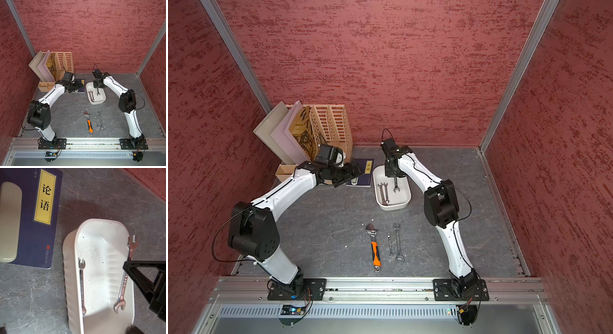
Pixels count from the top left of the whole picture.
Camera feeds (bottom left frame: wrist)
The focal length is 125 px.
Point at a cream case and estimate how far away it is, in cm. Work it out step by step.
Pixel: (7, 221)
Edge pixels: (3, 262), (12, 182)
Span in pixels = sqrt((12 - 3)**2 + (262 - 182)**2) = 81 px
Real span ~ 10.6 cm
Depth = focal length * real span / span in pixels = 125 * 10.6 / 81 = 16.4 cm
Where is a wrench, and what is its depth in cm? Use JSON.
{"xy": [123, 284], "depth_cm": 26.9}
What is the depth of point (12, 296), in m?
0.217
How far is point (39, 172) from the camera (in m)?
0.231
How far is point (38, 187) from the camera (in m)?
0.231
